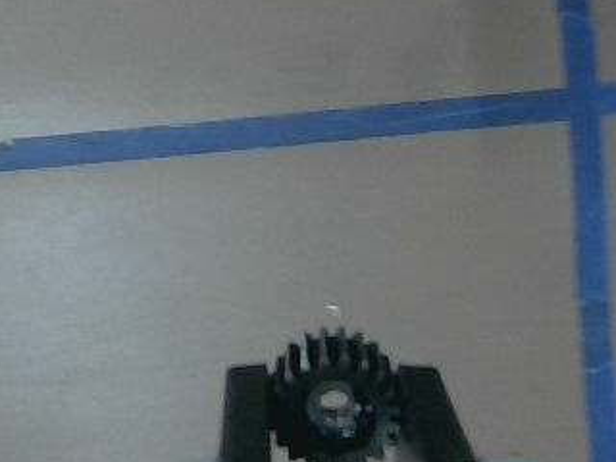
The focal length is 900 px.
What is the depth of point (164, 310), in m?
0.285
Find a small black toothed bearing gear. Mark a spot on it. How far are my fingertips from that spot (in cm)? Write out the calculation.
Where the fingertips would meet: at (331, 422), depth ≈ 16.0 cm
Small black toothed bearing gear: at (335, 407), depth ≈ 14.2 cm
Forward = object depth - fingertip depth = 14.2 - 16.0 = -1.8 cm
Right of the fingertips ≈ -0.1 cm
Down from the fingertips ≈ -0.9 cm
Distance = sqrt(forward^2 + right^2 + down^2) = sqrt((-1.8)^2 + (-0.1)^2 + (-0.9)^2) = 2.0 cm
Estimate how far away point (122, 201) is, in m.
0.281
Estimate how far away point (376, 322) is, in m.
0.282
